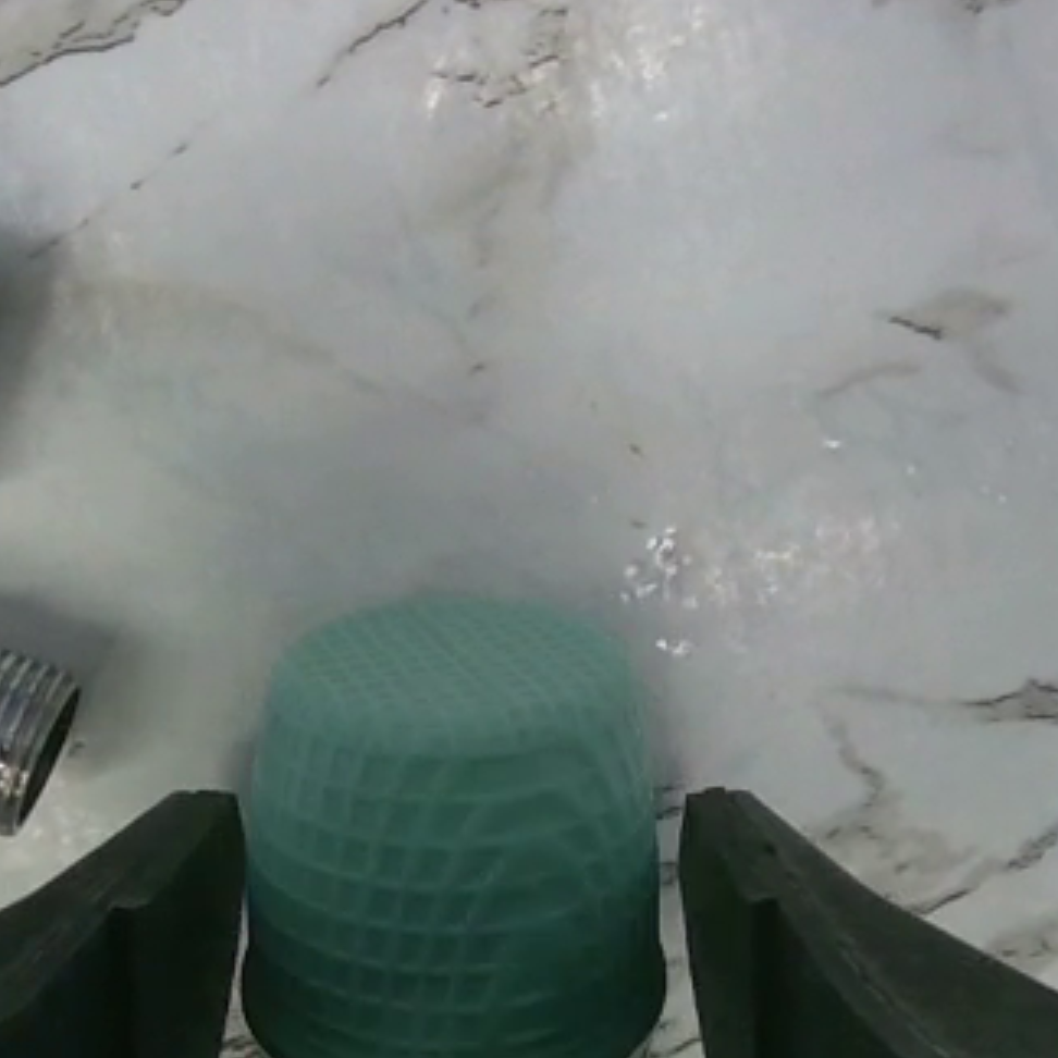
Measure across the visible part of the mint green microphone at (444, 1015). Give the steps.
Physical size ≈ 4.2 cm
Endpoints: (249, 1015), (654, 1015)
Size in pixels = 654 − 249 = 405 px
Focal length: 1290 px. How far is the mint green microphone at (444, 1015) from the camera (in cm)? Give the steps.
Depth = focal length × physical size ÷ size in pixels = 1290 × 4.2 ÷ 405 = 13.4 cm
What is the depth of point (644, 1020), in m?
0.14
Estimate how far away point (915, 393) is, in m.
0.15
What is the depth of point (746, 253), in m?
0.14
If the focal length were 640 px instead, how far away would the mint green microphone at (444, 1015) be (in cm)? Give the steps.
Depth = focal length × physical size ÷ size in pixels = 640 × 4.2 ÷ 405 = 6.6 cm
